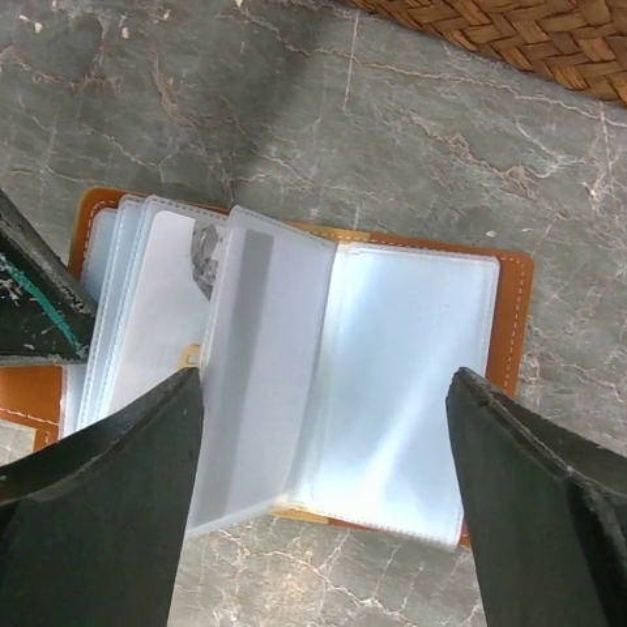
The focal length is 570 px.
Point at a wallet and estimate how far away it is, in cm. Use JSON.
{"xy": [328, 320], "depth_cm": 19.4}
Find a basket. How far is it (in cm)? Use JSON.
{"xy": [613, 48], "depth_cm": 16.2}
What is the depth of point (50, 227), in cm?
20.1
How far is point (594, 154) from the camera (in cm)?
19.6
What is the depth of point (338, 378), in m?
0.19
